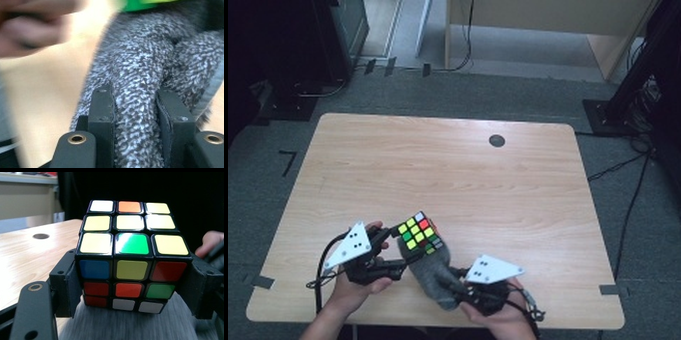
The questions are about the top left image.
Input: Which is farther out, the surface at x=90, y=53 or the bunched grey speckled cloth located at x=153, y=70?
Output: The surface at x=90, y=53.
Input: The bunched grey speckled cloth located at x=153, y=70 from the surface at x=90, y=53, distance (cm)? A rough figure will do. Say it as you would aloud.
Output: Twenty-two centimetres.
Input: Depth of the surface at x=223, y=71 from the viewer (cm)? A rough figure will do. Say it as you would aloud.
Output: Ten centimetres.
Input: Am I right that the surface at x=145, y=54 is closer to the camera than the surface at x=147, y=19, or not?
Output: Yes.
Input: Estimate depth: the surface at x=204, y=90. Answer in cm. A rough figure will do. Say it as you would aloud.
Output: Ten centimetres.
